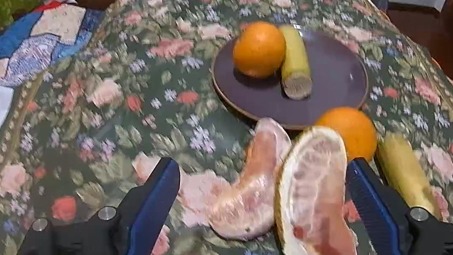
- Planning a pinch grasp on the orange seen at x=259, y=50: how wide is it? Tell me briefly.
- My estimate is 0.058 m.
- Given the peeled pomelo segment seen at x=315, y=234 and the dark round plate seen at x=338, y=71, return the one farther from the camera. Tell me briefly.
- The dark round plate lies farther out.
